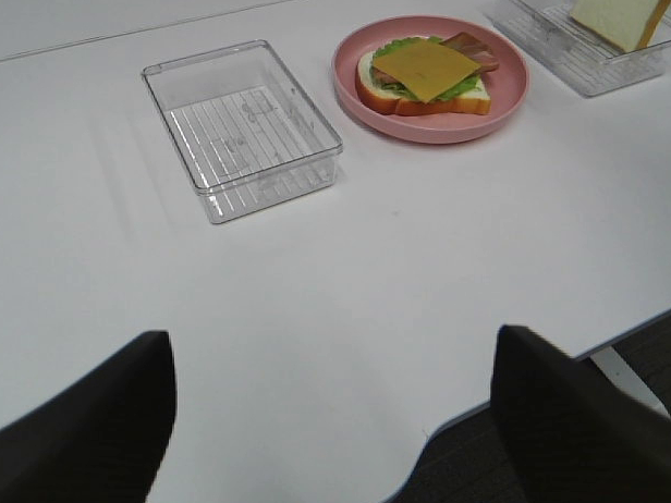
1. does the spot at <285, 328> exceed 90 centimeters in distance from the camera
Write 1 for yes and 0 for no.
0
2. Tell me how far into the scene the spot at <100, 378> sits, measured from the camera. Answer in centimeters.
9.5
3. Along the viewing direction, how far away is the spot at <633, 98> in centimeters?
59.3
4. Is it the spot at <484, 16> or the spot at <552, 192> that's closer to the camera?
spot at <552, 192>
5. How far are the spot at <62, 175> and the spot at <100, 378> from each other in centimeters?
46.6
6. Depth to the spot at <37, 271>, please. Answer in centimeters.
43.4
